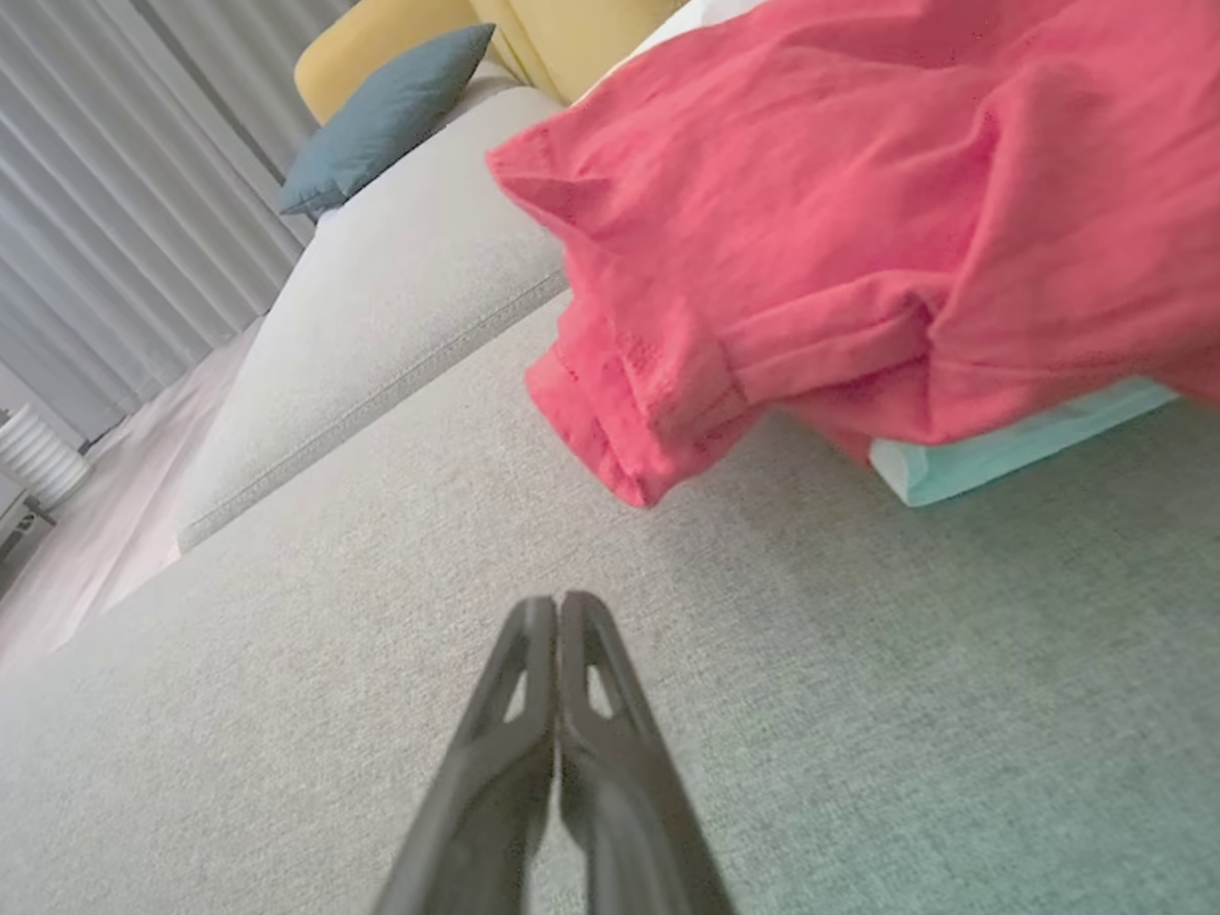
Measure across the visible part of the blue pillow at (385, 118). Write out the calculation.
Physical size ≈ 57.0 cm
Endpoints: (292, 212), (479, 25)
Size in pixels = √((479 − 292)² + (212 − 25)²) = 264 px
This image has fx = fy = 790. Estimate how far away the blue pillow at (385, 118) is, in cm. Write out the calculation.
Depth = focal length × physical size ÷ size in pixels = 790 × 57.0 ÷ 264 = 170.6 cm
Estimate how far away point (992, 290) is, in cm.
12.8
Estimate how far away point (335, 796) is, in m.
0.231
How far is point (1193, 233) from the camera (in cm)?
12.5
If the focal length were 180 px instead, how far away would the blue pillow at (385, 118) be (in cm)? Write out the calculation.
Depth = focal length × physical size ÷ size in pixels = 180 × 57.0 ÷ 264 = 38.9 cm
